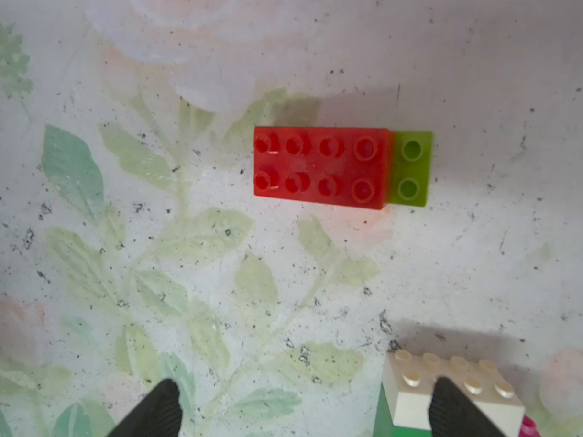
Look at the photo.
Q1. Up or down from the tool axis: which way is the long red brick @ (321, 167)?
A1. Go up.

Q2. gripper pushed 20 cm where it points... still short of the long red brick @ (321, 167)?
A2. No

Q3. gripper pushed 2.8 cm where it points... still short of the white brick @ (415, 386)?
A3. Yes

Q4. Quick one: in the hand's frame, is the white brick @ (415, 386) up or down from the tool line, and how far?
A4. Go 62 mm down.

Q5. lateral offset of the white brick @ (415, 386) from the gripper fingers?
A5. 56 mm right, roughly.

